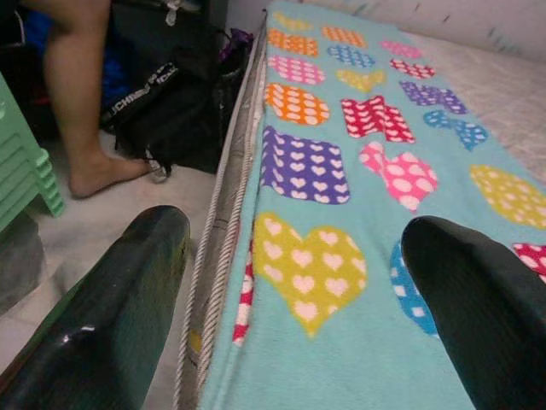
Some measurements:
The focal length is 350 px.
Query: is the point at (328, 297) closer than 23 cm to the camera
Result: Nope
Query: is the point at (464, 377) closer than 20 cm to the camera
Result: Yep
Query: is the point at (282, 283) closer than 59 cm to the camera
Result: Yep
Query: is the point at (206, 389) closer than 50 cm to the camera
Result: Yep
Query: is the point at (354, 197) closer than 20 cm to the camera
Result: Nope
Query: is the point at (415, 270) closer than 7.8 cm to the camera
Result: Nope
